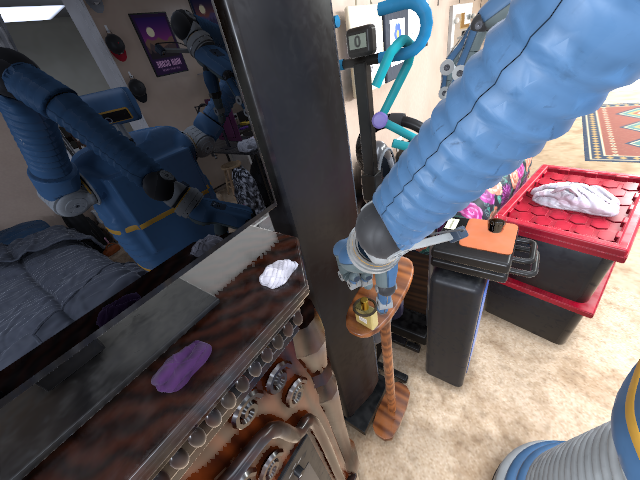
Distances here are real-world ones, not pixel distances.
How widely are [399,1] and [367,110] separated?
278 millimetres

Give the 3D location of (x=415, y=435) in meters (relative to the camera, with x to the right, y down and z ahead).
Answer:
(0.444, 0.910, 1.275)

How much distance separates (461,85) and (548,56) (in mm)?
56

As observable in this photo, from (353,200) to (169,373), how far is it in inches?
24.89

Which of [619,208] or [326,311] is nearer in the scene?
[326,311]

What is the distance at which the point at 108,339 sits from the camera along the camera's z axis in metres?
0.453

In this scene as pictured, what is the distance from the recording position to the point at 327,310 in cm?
91.8

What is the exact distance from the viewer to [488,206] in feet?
4.513

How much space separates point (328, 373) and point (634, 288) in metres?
2.107

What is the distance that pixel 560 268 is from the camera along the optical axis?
1.266 meters

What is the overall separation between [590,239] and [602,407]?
0.779 metres

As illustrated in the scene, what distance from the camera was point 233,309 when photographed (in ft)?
1.548

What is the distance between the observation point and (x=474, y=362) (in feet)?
4.890

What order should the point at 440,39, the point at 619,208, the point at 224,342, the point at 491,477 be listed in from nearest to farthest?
1. the point at 224,342
2. the point at 491,477
3. the point at 619,208
4. the point at 440,39

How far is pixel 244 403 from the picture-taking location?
486mm

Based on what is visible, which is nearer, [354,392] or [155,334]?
[155,334]

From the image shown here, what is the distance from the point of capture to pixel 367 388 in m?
1.352

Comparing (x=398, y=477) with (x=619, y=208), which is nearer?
(x=398, y=477)

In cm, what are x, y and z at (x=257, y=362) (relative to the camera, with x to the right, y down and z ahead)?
(-10.4, 20.5, 45.8)

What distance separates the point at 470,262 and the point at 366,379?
0.739m

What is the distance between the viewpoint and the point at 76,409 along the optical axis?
36.1 centimetres

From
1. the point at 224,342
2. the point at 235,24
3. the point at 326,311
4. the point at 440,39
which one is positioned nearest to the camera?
the point at 224,342

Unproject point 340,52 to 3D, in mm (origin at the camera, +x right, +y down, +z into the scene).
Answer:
(85, -782, 1143)
